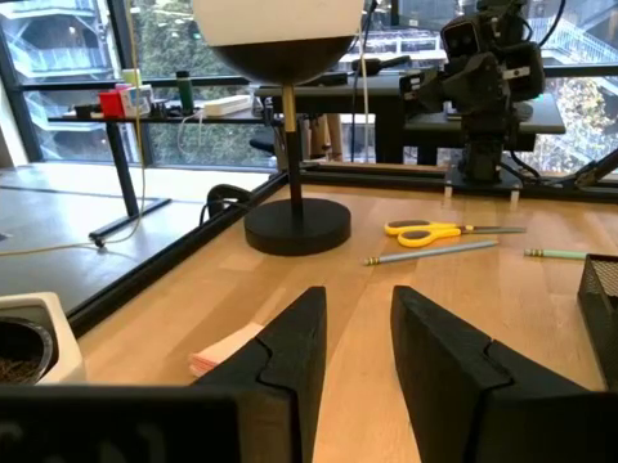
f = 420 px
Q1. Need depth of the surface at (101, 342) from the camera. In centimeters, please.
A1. about 41.2 centimeters

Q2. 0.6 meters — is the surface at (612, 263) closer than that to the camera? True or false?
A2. true

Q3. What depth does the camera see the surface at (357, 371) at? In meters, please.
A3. about 0.354 meters

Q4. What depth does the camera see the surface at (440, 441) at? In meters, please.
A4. about 0.077 meters

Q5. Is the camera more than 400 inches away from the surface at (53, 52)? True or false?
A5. false

